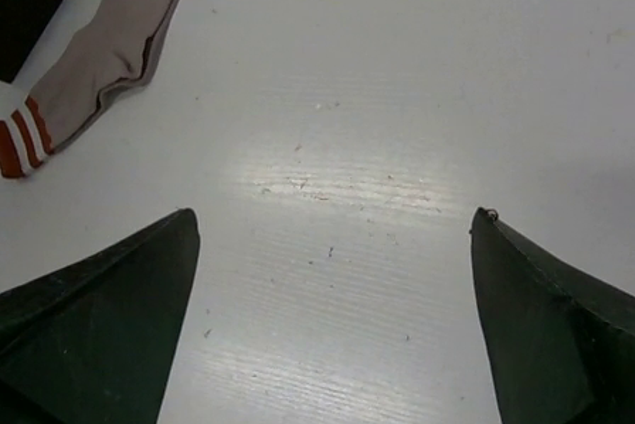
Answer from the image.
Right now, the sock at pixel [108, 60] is 39.6 centimeters from the gripper tips.
